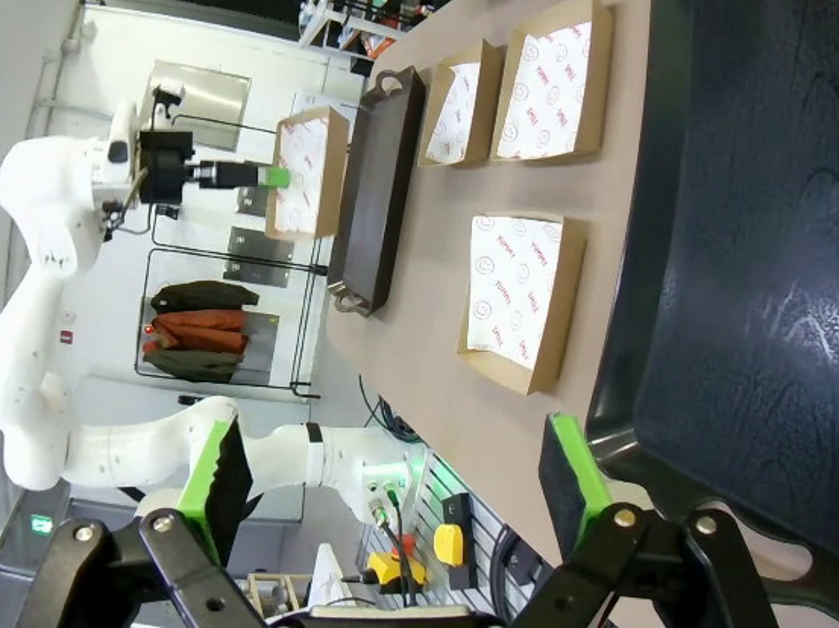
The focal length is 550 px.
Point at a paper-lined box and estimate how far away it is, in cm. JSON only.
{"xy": [310, 138], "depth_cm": 61.5}
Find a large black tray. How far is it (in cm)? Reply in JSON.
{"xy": [729, 399], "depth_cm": 26.8}
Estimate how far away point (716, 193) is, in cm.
29.5
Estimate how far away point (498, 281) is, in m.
0.510
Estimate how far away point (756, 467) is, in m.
0.240
